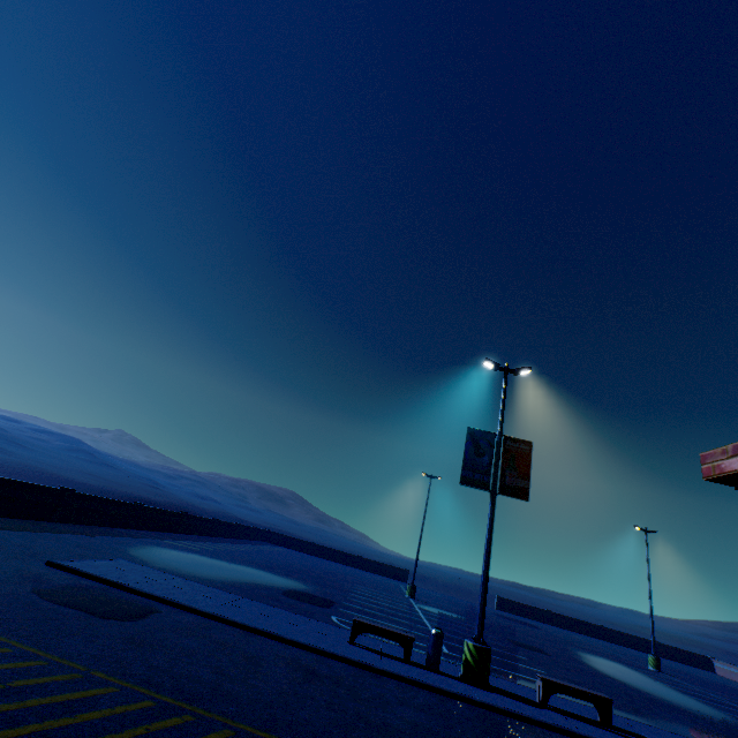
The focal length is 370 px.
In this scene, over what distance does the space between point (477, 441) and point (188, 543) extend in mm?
20767

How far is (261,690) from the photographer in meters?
6.32

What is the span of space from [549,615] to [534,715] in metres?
45.9

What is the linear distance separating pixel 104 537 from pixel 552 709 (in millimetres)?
18547

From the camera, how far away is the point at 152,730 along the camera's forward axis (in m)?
4.47

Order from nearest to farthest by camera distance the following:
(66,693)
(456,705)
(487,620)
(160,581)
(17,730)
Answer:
(17,730) < (66,693) < (456,705) < (160,581) < (487,620)

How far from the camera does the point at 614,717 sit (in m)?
10.5

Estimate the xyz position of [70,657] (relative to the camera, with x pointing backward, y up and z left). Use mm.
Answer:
(-5609, -4391, 4531)

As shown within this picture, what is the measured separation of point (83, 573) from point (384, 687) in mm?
8369

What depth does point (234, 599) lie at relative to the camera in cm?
1176

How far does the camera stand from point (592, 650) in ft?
93.1

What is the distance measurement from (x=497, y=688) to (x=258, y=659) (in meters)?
6.77

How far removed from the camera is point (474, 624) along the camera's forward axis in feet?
78.9

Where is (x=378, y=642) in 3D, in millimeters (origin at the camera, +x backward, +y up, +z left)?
(-11383, -8448, -302)

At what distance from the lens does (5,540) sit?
11.5 meters

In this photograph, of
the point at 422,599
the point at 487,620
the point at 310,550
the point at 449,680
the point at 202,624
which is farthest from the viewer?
the point at 310,550

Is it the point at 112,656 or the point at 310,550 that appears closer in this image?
the point at 112,656

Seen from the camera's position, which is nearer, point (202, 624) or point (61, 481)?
point (202, 624)

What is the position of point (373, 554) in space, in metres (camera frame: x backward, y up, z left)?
(-78.88, -39.56, -0.86)

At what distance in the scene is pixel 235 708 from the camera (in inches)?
217

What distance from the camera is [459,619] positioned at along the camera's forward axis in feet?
79.5

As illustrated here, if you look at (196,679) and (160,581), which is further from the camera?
(160,581)

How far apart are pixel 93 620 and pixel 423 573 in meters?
60.6
